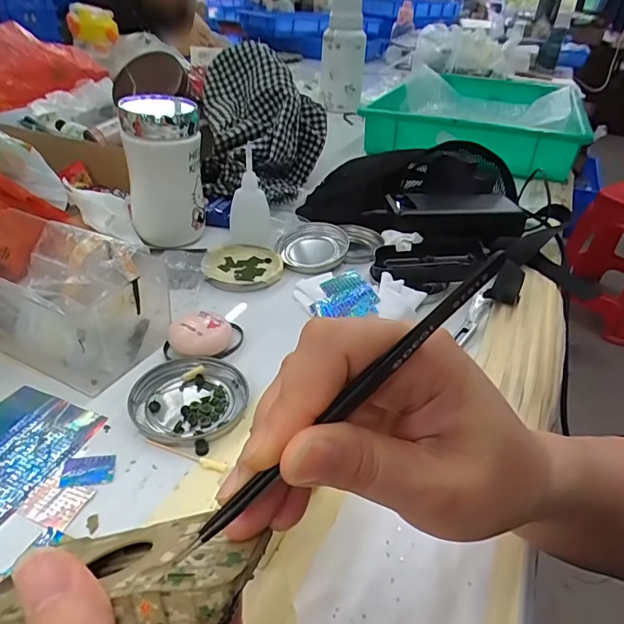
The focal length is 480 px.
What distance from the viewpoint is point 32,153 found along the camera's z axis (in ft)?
1.474

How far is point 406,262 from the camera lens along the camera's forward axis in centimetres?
50.0

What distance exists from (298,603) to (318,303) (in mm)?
249

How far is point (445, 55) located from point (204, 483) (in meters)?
1.731

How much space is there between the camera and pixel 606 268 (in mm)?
1992

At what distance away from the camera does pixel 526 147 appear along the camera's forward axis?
2.367 ft

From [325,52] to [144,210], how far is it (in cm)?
75.6

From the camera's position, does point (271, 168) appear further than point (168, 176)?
Yes

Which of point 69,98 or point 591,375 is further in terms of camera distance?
point 591,375

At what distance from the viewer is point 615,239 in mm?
1879

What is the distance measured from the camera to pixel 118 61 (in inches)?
31.65

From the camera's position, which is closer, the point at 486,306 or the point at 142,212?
the point at 486,306

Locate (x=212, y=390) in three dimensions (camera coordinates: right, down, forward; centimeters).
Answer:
(-7.2, 5.7, 34.8)

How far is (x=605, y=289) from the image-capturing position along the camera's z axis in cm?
211.2

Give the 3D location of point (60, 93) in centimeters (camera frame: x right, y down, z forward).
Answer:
(-35.6, -30.9, 67.9)

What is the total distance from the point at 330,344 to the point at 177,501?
19.0 cm

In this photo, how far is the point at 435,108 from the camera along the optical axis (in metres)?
1.194

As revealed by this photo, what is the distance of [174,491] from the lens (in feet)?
0.921

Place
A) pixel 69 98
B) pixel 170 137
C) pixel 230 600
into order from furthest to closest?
pixel 69 98 → pixel 170 137 → pixel 230 600

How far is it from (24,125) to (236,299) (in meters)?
0.388

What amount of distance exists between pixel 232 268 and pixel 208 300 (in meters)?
0.060

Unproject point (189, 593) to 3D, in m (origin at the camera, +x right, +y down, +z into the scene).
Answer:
(-0.034, 0.077, 0.131)

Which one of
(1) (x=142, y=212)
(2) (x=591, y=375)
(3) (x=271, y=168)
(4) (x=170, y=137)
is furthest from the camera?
(2) (x=591, y=375)
